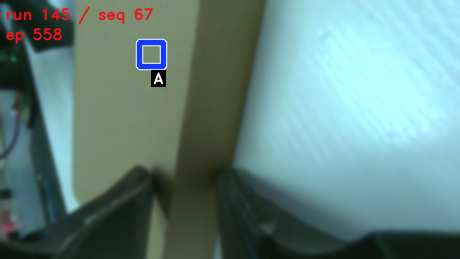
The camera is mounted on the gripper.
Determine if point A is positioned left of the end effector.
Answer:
Yes
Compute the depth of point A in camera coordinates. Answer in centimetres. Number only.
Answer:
14
